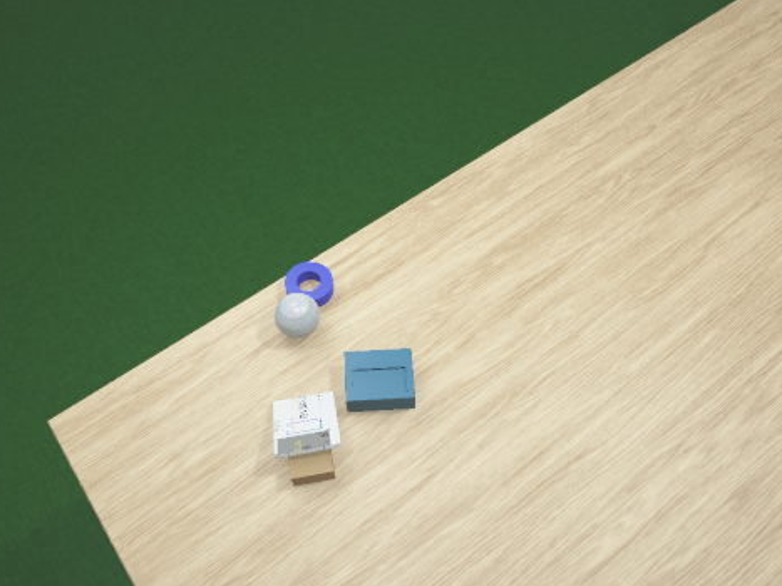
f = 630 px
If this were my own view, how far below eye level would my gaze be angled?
55 deg
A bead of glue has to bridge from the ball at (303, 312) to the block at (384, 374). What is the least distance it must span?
2.0 inches
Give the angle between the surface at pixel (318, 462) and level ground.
1 deg
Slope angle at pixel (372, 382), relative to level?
0 deg
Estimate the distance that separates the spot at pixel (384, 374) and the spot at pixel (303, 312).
4.8 inches
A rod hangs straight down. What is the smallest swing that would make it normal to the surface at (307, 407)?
24 deg
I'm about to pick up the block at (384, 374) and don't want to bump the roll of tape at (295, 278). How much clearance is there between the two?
3.6 inches
